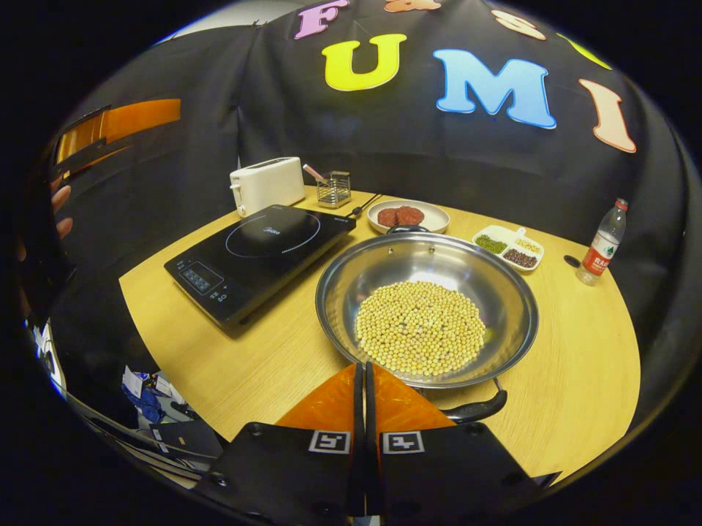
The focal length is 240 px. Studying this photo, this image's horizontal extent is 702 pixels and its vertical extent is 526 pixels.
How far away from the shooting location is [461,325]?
270mm

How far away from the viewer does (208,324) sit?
29.5cm

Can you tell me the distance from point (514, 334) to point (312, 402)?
0.237 metres

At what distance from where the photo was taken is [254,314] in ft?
1.037

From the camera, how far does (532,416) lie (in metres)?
0.149

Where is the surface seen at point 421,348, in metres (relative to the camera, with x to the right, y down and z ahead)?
(0.082, 0.114, 0.250)

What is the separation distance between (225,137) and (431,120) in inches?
33.96

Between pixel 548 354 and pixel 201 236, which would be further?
pixel 201 236

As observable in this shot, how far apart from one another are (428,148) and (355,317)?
24.89 inches

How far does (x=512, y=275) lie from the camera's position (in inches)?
10.34

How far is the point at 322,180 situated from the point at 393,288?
0.454 m

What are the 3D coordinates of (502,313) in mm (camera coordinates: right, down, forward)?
(195, 74, 253)

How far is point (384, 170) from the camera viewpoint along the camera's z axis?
74.6cm

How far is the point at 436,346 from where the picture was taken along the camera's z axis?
0.249 metres

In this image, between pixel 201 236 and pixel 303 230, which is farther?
pixel 201 236

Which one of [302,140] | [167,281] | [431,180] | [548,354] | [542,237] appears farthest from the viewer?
[302,140]

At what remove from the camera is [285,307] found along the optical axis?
13.00 inches

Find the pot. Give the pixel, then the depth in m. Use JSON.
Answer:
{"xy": [427, 307], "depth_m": 0.303}

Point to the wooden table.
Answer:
[575, 343]

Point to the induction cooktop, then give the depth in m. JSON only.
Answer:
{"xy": [261, 251], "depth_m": 0.371}
